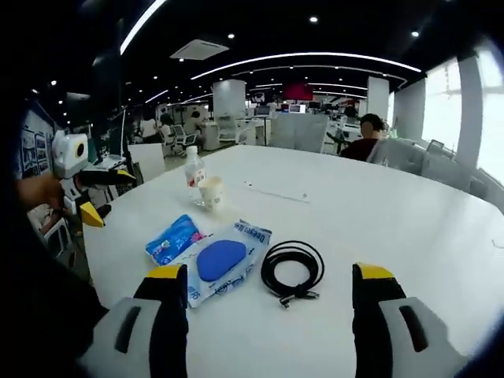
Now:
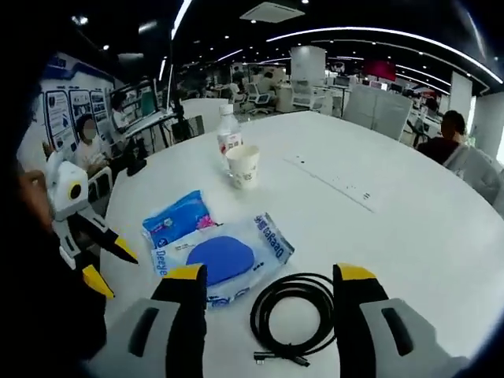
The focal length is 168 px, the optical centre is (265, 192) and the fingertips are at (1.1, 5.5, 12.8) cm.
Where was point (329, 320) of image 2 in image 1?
[314, 265]
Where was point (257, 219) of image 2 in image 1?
[236, 225]
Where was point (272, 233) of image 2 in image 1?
[252, 228]
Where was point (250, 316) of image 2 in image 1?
[262, 280]
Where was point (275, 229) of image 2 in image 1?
[252, 226]
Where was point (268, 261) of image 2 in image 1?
[256, 245]
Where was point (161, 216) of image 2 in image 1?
[160, 240]
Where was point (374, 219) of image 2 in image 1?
[315, 207]
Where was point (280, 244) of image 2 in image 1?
[261, 233]
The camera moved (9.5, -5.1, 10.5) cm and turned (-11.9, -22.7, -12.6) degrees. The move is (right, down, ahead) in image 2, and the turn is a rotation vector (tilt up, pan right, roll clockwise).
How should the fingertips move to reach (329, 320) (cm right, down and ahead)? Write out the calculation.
In image 1: (314, 265)
Lens distortion: too large to triangulate
Depth ≈ 15.1 cm
Right of the camera ≈ 8.0 cm
Down from the camera ≈ 16.0 cm
From the fingertips = (right, down, depth) - fingertips = (8.0, 16.0, 15.1) - (1.1, 5.5, 12.8) = (6.9, 10.5, 2.3) cm
Would closing now pinch that exact spot? no
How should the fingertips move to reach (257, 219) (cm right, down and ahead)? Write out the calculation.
In image 1: (236, 225)
Lens distortion: small
Corrected for the turn = (236, 225) rotated by (11.9, 22.7, 12.6) degrees = (300, 190)
Parallax in x = 300 - 257 = 43 px
Pixels from centre = 300 - 265 = 35 px
Depth = (focal length * move right - pixels from centre * move ahead) / parallax = (168 * 9.5 - 35 * 10.5) / 43 = (1596 - 367.5) / 43 = 1228.5 / 43 = 28.6 cm
Right of the camera ≈ -1.2 cm
Down from the camera ≈ 4.6 cm
From the fingertips = (right, down, depth) - fingertips = (-1.2, 4.6, 28.6) - (1.1, 5.5, 12.8) = (-2.3, -0.9, 15.8) cm
Would closing now pinch that exact spot? no
